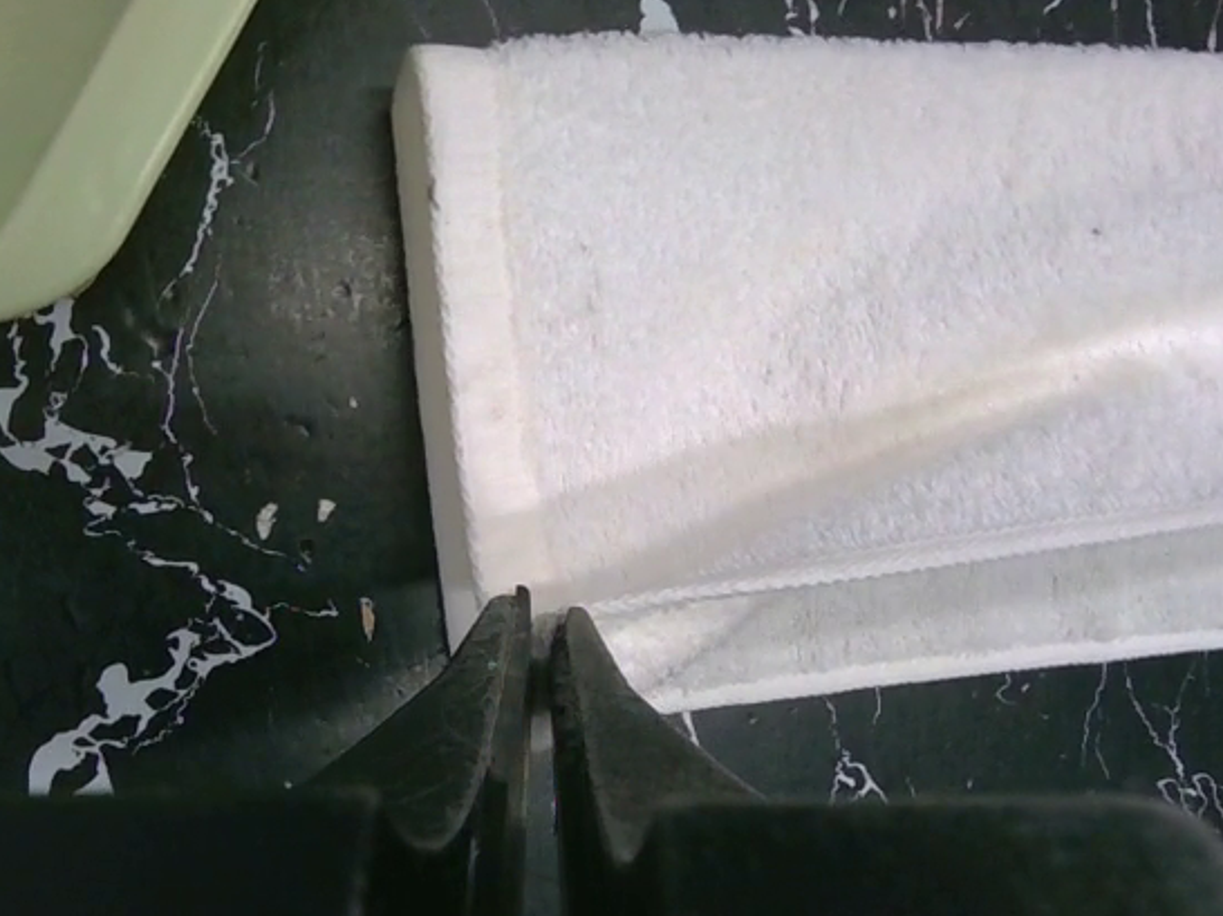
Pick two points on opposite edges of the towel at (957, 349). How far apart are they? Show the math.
Actual size ≈ 14.7 cm
Edges: (957, 45), (957, 675)
Size in pixels = 675 - 45 = 630 px
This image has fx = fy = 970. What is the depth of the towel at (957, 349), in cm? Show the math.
Distance from the camera = focal length * actual size / size in pixels = 970 * 14.7 / 630 = 22.6 cm
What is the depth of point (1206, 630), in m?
0.26
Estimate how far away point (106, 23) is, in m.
0.18
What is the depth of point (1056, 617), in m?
0.25
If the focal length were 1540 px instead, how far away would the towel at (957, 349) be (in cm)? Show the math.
Distance from the camera = focal length * actual size / size in pixels = 1540 * 14.7 / 630 = 35.9 cm
